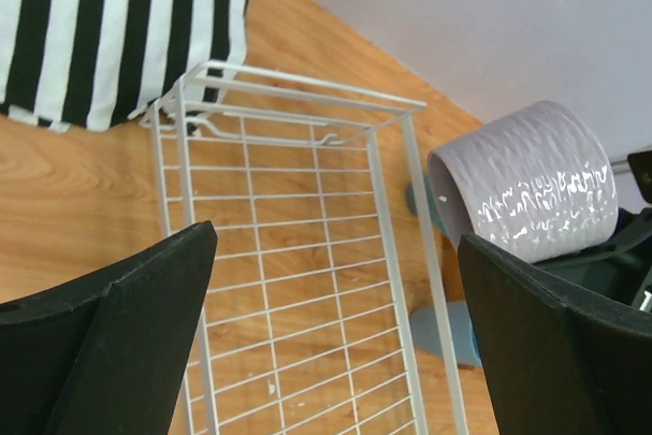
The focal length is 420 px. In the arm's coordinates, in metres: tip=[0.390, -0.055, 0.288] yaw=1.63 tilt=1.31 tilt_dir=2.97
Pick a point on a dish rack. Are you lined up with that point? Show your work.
Dish rack: at (303, 353)
Going straight down, the gripper lands at: (125, 291)
Error right in the image ≈ 0.191 m
Error up in the image ≈ -0.047 m
Image right, in the arm's axes = (cos(yaw), sin(yaw)) = (cos(1.63), sin(1.63)) = (-0.059, 0.998)
Image up, in the arm's axes = (-sin(yaw), cos(yaw)) = (-0.998, -0.059)
Move = error right × image right + error up × image up = 0.191 × (-0.059, 0.998) + (-0.047) × (-0.998, -0.059) = (0.036, 0.193) m
New position = tip + move = (0.390, -0.055) + (0.036, 0.193) = (0.426, 0.138) m
Distance to move = √(0.036² + 0.193²) = 0.196 m
Lined up (within 0.02 m)? 0.196 ≥ 0.02, so no
